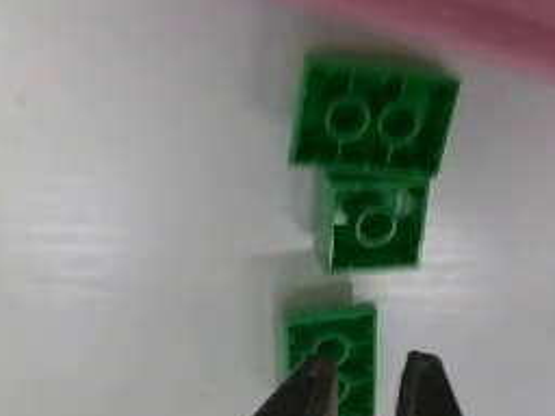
<question>Which way should the numbered green brick near (x=369, y=222) slide to reach the nearer side edge of the photo, right or left?
A. right B. left</question>
<answer>A</answer>
<question>To centre the numbered green brick near (x=369, y=222) by trimming the frame, which side should I trim, right or left?
A. left B. right</question>
<answer>A</answer>
